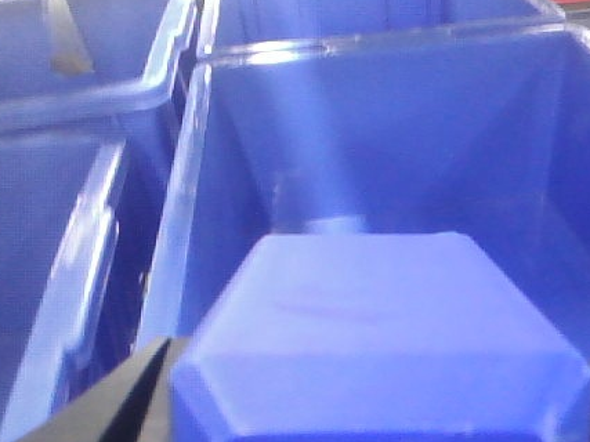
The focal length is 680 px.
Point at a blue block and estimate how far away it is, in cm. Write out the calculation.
Location: (382, 408)
Endpoints: (174, 422), (587, 422)
Size in pixels = 587 - 174 = 413 px
True size ~ 4.3 cm
Depth = focal length * true size / size in pixels = 680 * 4.3 / 413 = 7.1 cm
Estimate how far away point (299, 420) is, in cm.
6.6
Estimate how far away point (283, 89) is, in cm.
61.1
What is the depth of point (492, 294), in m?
0.094
